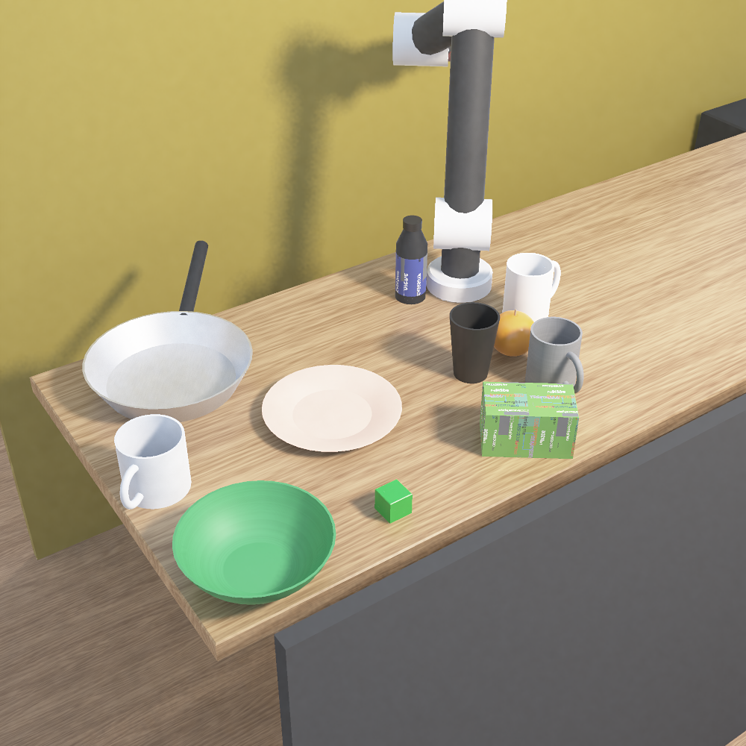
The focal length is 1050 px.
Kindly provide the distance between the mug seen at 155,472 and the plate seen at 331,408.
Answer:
Around 0.29 meters.
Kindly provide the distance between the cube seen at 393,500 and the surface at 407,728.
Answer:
Around 0.28 meters.
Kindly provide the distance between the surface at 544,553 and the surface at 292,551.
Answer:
Around 0.32 meters.
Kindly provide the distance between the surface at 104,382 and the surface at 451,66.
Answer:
Around 0.69 meters.
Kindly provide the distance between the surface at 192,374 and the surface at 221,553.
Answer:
Around 0.37 meters.
